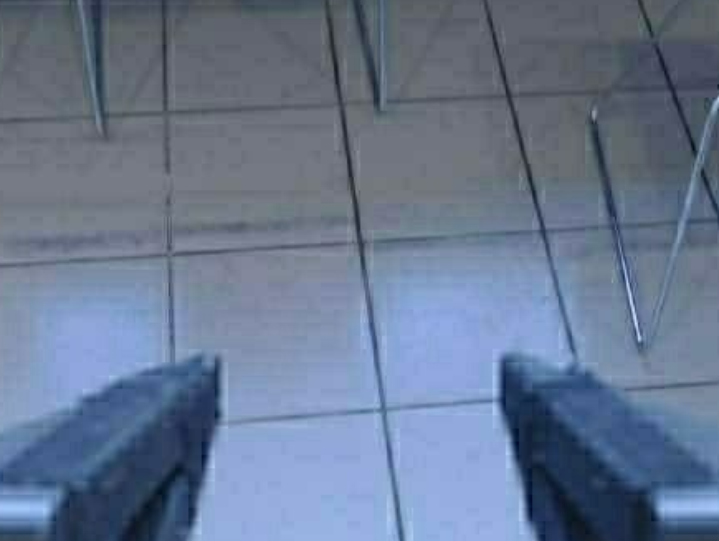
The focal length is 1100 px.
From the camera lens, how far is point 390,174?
1696 millimetres

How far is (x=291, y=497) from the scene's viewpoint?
1411mm

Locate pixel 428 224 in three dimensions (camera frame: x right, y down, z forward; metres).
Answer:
(0.105, -0.070, 1.650)

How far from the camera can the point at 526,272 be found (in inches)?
63.59

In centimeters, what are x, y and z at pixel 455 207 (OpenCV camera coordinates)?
(14.6, -9.6, 166.9)

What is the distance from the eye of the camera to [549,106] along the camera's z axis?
5.870ft

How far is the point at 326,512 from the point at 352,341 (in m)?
0.26

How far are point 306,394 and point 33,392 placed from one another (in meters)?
0.36

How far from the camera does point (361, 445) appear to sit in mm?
1456

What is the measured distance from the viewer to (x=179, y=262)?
1590 millimetres

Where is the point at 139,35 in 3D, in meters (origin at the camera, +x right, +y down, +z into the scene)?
(-0.362, -0.387, 1.831)

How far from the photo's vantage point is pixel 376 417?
4.853 feet

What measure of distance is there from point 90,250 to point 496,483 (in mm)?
670

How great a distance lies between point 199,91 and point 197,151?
0.399 feet

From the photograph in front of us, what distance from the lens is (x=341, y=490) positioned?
1419mm

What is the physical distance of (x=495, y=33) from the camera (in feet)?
6.15

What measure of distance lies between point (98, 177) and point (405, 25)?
1.929ft

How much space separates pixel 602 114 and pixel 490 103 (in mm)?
184
